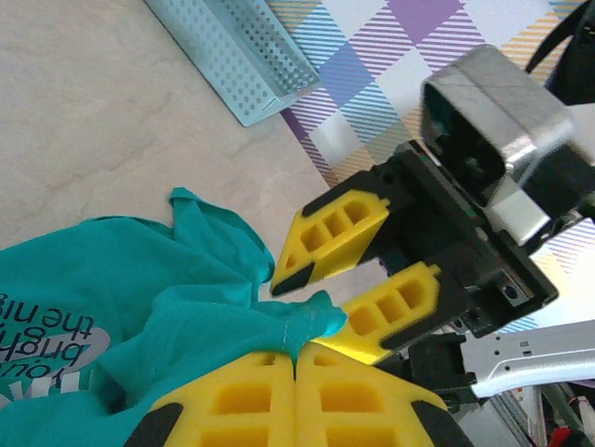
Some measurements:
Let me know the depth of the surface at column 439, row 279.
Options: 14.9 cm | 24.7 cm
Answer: 14.9 cm
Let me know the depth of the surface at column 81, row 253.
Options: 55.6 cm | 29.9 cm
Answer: 29.9 cm
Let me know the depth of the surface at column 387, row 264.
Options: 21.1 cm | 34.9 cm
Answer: 21.1 cm
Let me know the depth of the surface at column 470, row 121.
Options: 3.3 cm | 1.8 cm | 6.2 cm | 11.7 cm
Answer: 11.7 cm
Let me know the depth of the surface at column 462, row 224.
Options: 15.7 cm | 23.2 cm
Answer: 15.7 cm
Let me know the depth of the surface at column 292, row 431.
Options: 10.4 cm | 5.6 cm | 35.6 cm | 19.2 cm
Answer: 5.6 cm
